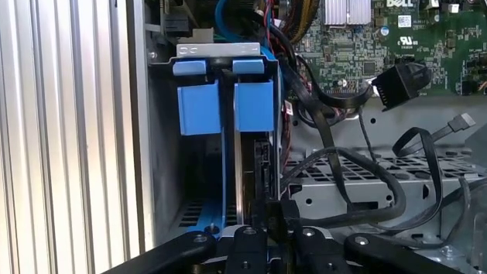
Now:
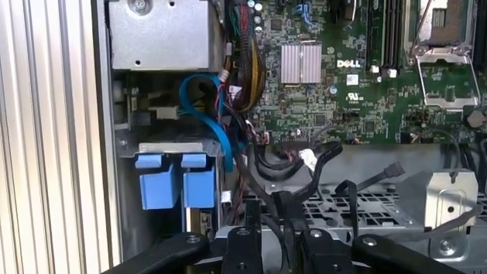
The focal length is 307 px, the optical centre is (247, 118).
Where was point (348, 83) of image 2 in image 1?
[400, 25]
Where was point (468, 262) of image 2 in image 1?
out of view
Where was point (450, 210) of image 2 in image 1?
out of view
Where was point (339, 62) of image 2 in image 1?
[389, 1]
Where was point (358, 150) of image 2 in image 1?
[410, 106]
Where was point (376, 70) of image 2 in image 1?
[436, 5]
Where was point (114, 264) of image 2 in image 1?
[144, 206]
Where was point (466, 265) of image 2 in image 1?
out of view
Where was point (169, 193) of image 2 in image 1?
[216, 112]
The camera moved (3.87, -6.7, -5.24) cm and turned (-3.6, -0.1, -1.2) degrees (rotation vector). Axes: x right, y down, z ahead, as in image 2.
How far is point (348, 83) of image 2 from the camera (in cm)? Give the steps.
In image 1: (400, 25)
Lens distortion: small
With the camera's turn undone = (400, 25) rotated by (3.6, 0.1, 1.2) degrees = (406, 7)
Shift in y = 7 - 83 = -76 px
Pixels from centre = 7 - 118 = -111 px
Depth = (focal length * move down - pixels from centre * move ahead) / shift = (307 * (-6.7) - (-111) * (-5.24)) / (-76) = (-2056.9 - 581.64) / (-76) = -2638.54 / (-76) = 34.7 cm
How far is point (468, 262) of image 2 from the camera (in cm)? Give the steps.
In image 1: out of view, so can't triangulate
Depth by eye: about 28.9 cm
